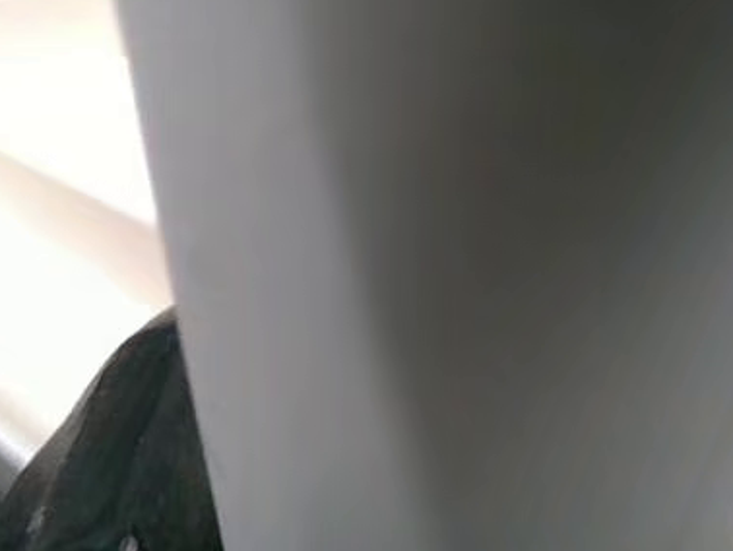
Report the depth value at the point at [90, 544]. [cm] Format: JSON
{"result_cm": 5.8}

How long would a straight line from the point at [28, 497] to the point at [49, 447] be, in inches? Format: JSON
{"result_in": 0.2}

